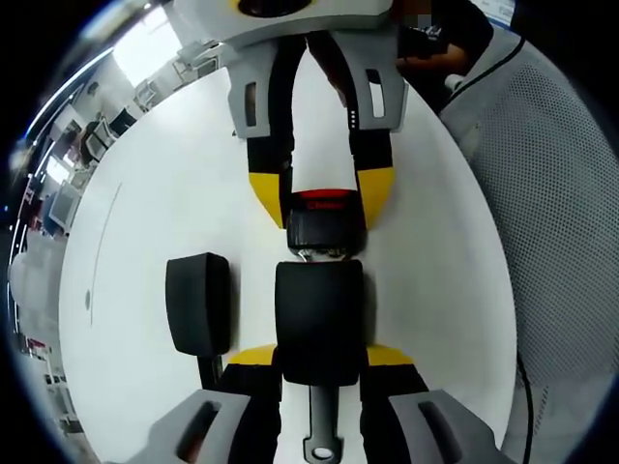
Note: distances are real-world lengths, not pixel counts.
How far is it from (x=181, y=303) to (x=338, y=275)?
0.360 ft

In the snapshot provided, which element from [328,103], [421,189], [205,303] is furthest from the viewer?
[328,103]

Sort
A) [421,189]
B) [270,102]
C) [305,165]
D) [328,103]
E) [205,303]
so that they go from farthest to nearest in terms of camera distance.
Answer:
[328,103] → [305,165] → [421,189] → [205,303] → [270,102]

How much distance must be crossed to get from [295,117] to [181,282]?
0.206 metres

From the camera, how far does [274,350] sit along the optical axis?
0.092 m

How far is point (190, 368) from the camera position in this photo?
0.414 feet

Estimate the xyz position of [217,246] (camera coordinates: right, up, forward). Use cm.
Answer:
(-8.6, 0.1, 15.9)

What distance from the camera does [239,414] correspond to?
43mm

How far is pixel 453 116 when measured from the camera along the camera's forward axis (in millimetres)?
176

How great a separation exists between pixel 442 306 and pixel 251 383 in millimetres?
127

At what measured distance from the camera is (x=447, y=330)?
115mm

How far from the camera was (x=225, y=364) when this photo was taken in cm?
12.6

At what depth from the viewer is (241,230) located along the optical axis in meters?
0.160

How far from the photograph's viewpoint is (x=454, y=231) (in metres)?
0.137

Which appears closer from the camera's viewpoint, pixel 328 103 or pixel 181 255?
pixel 181 255

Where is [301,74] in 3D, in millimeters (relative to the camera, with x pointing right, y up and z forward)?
(-28, 282, 249)

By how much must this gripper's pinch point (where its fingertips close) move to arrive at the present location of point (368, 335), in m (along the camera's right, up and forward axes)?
(0.029, 0.000, 0.007)

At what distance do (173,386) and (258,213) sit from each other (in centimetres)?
18.3

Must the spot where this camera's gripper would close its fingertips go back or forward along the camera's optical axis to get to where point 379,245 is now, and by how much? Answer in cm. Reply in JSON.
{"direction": "forward", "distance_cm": 2.7}

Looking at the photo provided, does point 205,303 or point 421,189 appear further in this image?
point 421,189

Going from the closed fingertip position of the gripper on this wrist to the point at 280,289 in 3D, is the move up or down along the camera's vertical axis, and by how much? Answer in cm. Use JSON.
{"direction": "up", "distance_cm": 3.5}

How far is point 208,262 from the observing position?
125mm

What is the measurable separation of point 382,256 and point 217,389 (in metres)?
0.126

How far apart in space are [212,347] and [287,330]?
6.0cm

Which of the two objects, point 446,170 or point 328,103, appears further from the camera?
point 328,103

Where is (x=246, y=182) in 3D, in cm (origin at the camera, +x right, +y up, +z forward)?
(-6.8, 6.0, 17.7)

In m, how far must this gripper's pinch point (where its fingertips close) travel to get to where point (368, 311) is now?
0.036
